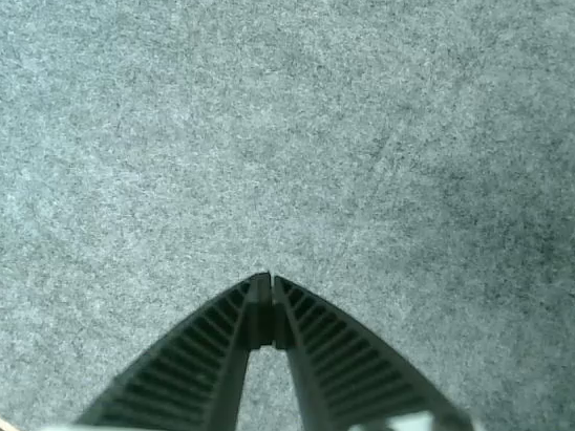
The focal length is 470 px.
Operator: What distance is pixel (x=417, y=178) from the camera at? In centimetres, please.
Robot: ~25.3 cm.
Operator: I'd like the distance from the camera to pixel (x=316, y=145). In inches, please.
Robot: ~10.2 in.
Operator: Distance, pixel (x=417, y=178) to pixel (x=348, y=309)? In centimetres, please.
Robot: ~7.9 cm.
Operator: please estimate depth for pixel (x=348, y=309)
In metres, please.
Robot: ~0.254 m.
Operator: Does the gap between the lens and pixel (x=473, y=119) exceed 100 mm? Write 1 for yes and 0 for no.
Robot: 1
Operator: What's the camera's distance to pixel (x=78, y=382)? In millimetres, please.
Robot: ~270 mm.
